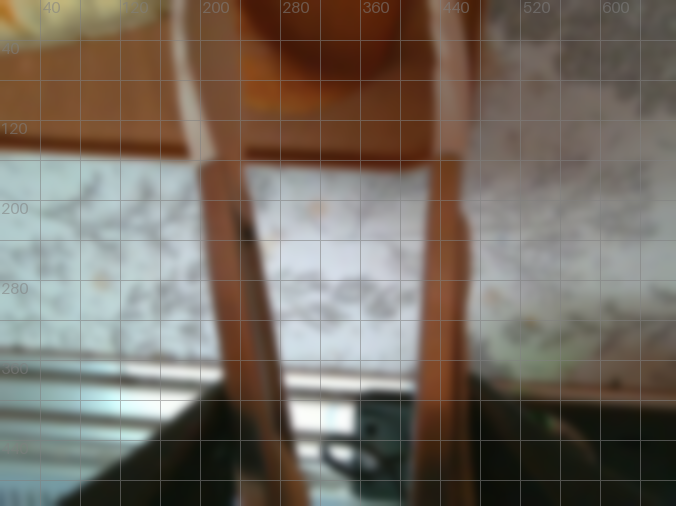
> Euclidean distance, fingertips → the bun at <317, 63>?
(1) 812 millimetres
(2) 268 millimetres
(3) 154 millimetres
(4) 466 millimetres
3
